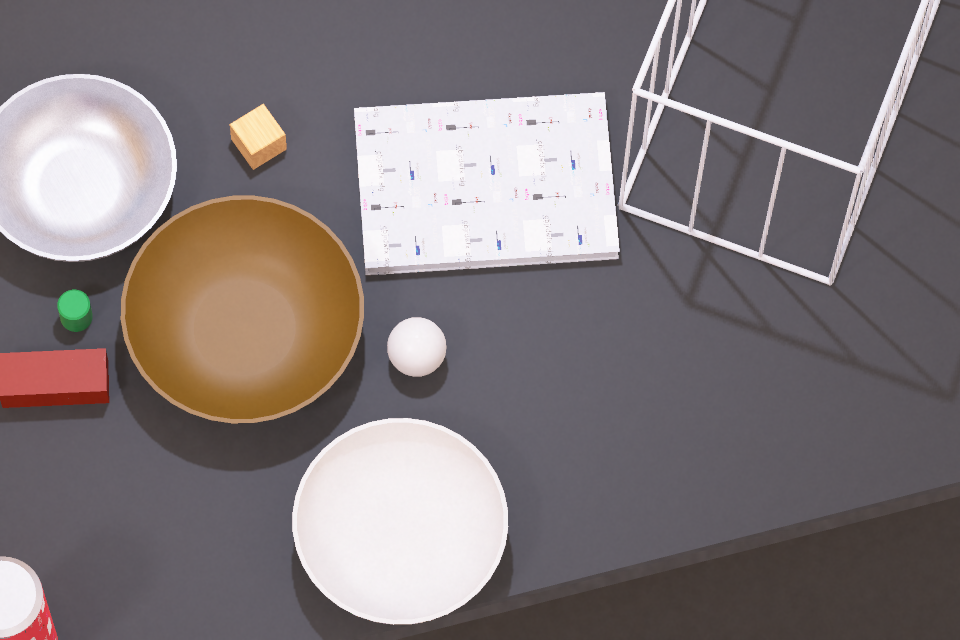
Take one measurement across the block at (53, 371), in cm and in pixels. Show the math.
Real size ≈ 3.6 cm
Opposite edges: (53, 351), (55, 405)
Size in pixels = sqrt((55 - 53)^2 + (405 - 351)^2) = 54 px
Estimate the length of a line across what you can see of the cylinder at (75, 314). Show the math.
Real size ≈ 2.8 cm
Opposite edges: (70, 290), (79, 330)
Size in pixels = sqrt((79 - 70)^2 + (330 - 290)^2) = 41 px
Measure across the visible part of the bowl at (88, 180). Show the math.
Real size ≈ 13.0 cm
Opposite edges: (88, 75), (88, 260)
Size in pixels = 260 - 75 = 185 px
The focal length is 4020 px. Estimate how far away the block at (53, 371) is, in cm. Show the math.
Distance from the camera = focal length * real size / size in pixels = 4020 * 3.6 / 54 = 268.0 cm
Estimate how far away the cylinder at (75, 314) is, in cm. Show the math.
Distance from the camera = focal length * real size / size in pixels = 4020 * 2.8 / 41 = 274.5 cm
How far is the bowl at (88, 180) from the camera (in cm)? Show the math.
Distance from the camera = focal length * real size / size in pixels = 4020 * 13.0 / 185 = 282.5 cm
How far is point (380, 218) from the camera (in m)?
2.740
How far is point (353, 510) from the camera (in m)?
2.678
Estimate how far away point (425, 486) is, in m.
2.685
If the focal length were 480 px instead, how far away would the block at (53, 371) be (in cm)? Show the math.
Distance from the camera = focal length * real size / size in pixels = 480 * 3.6 / 54 = 32.0 cm
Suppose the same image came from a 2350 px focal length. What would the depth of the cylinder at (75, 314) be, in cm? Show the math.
Distance from the camera = focal length * real size / size in pixels = 2350 * 2.8 / 41 = 160.5 cm
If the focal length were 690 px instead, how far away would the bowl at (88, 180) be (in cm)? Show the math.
Distance from the camera = focal length * real size / size in pixels = 690 * 13.0 / 185 = 48.5 cm
